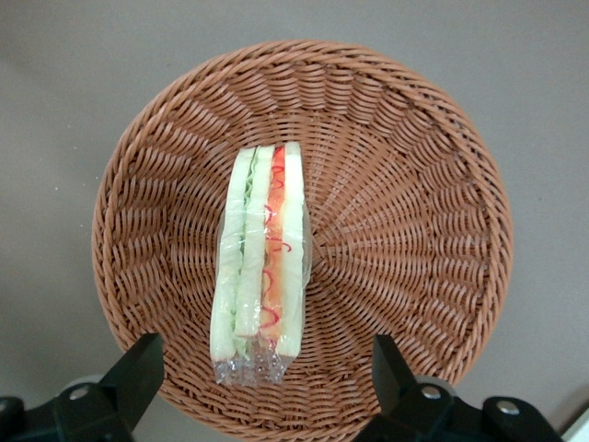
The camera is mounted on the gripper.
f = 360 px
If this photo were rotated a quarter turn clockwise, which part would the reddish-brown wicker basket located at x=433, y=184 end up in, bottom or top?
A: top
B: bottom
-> B
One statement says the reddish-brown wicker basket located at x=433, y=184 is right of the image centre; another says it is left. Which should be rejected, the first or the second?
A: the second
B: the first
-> A
